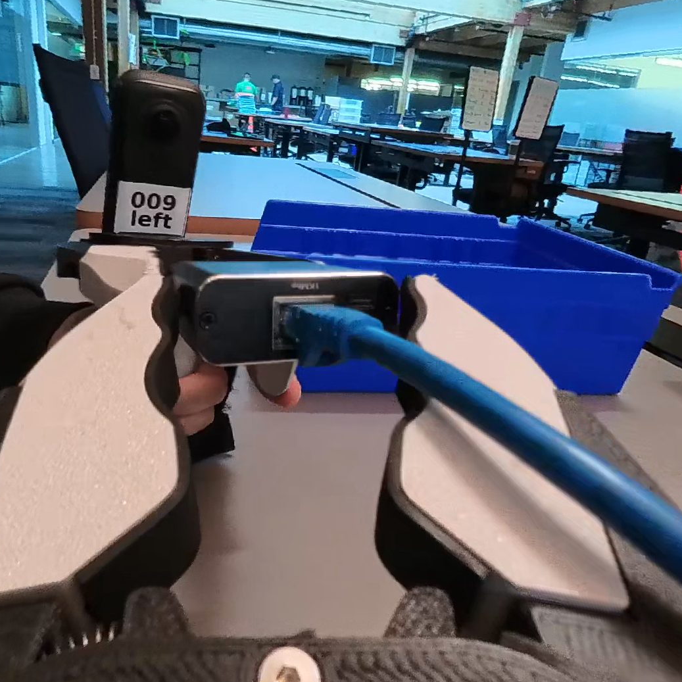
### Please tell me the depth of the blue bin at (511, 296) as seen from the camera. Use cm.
37.0 centimeters

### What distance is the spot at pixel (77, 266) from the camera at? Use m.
0.187 meters

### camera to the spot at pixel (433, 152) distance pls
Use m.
3.414 meters

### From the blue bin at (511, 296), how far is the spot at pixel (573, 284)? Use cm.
4.4 centimeters

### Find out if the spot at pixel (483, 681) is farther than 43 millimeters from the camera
yes

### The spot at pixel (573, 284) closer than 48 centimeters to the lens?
yes

